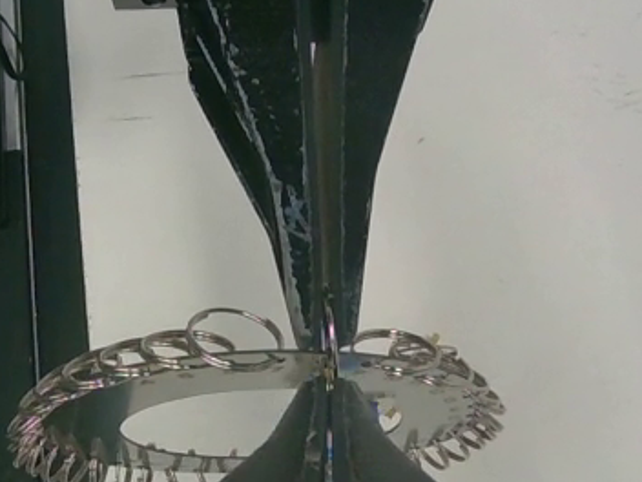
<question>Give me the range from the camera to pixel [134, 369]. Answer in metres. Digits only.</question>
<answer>0.171</answer>
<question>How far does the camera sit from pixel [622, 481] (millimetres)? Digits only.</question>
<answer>483</answer>
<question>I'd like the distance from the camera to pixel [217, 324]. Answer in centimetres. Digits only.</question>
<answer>49.8</answer>
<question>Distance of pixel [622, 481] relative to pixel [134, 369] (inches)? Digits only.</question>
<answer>16.9</answer>
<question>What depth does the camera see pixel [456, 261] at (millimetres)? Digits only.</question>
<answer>545</answer>
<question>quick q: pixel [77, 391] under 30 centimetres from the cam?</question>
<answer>yes</answer>
